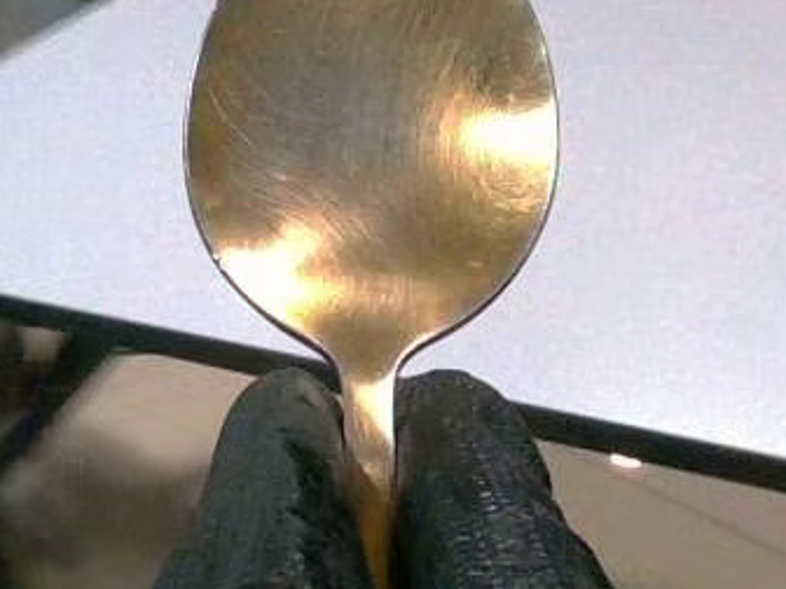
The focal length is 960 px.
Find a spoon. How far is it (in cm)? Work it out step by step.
Location: (370, 115)
Endpoints: (185, 151), (508, 283)
Size in pixels = √((508 - 185)² + (283 - 151)²) = 349 px
Real size ≈ 4.2 cm
Distance from the camera = focal length × real size / size in pixels = 960 × 4.2 / 349 = 11.6 cm
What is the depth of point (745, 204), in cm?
41.8
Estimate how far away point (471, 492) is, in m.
0.07
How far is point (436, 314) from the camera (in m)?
0.11
